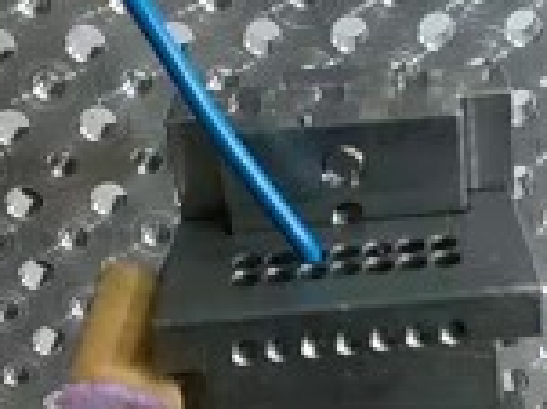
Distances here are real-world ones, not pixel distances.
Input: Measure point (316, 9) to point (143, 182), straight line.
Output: Approximately 60 mm.
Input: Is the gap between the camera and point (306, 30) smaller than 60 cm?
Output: Yes.
